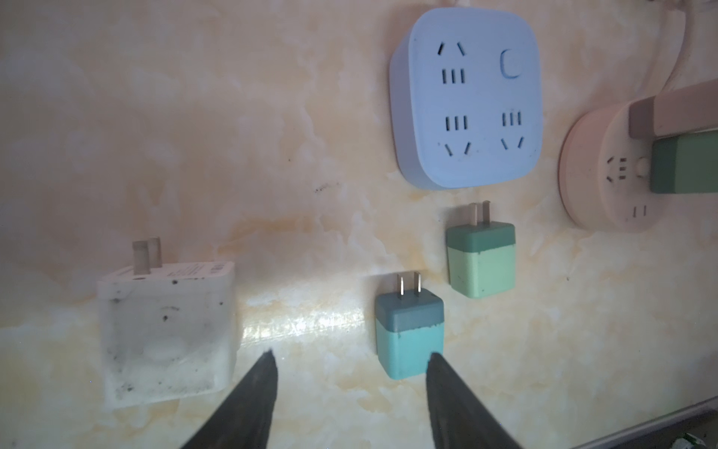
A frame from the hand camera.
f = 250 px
1. Suppose the robot spins its wrist half a turn around the camera's viewing axis. Would the blue socket block seen at [466, 97] then appear left or right of the white plug seen at [167, 330]?
Left.
2. Suppose the blue socket block seen at [466, 97] is moved to where the white plug seen at [167, 330] now sits. Which way does it go in the image, right or left?
Left.
3. If you crop this photo from the bottom edge upward, is the white plug seen at [167, 330] the last of the two to be cut away, compared with the blue socket block seen at [466, 97]?
No.
